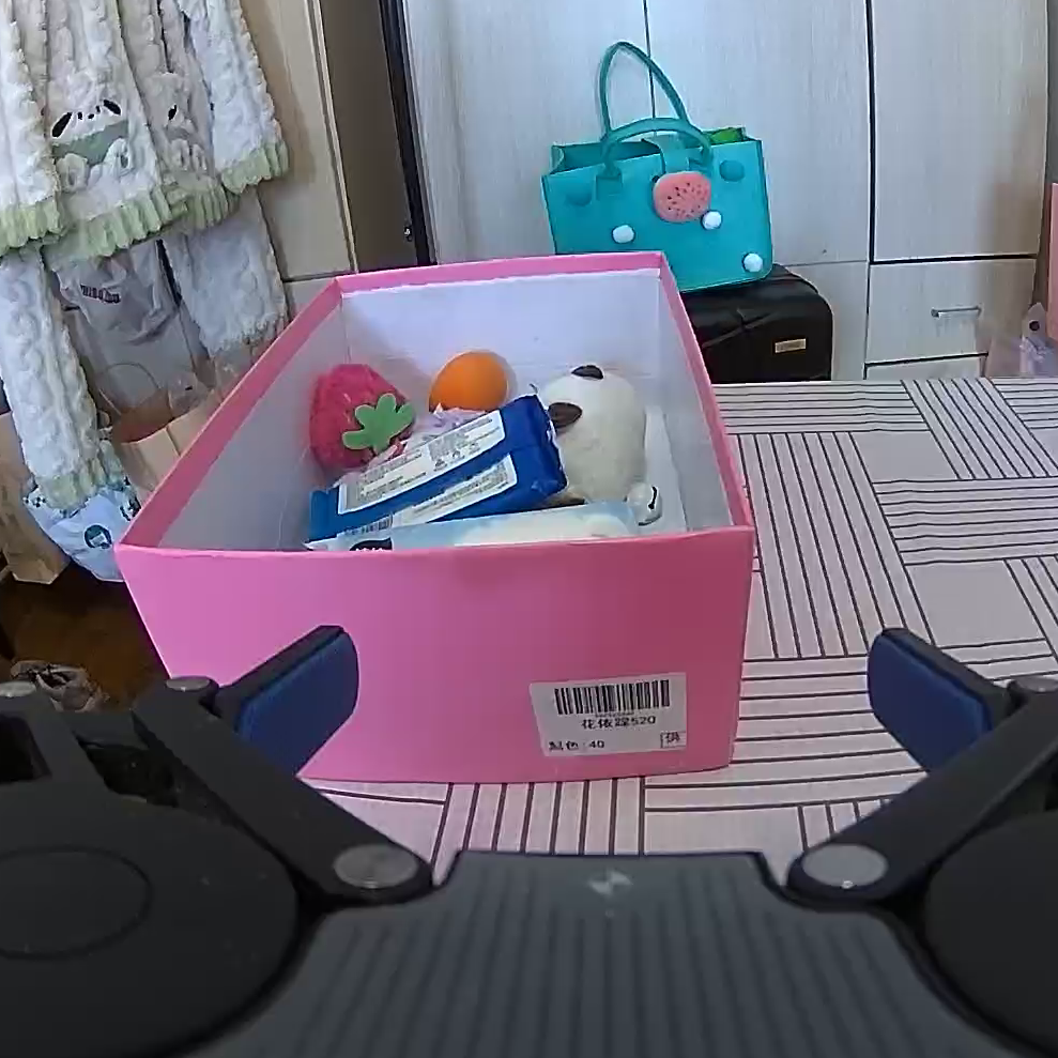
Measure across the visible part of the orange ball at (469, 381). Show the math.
True size ≈ 4.5 cm
Endpoints: (433, 381), (506, 381)
Size in pixels = 506 − 433 = 73 px
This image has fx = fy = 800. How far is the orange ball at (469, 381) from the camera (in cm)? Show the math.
Distance = focal length × true size ÷ size in pixels = 800 × 4.5 ÷ 73 = 49.3 cm
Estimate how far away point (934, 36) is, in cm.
109.2
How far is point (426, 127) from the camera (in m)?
1.120
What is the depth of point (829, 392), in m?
0.543
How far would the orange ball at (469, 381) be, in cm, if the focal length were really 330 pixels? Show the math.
Distance = focal length × true size ÷ size in pixels = 330 × 4.5 ÷ 73 = 20.3 cm
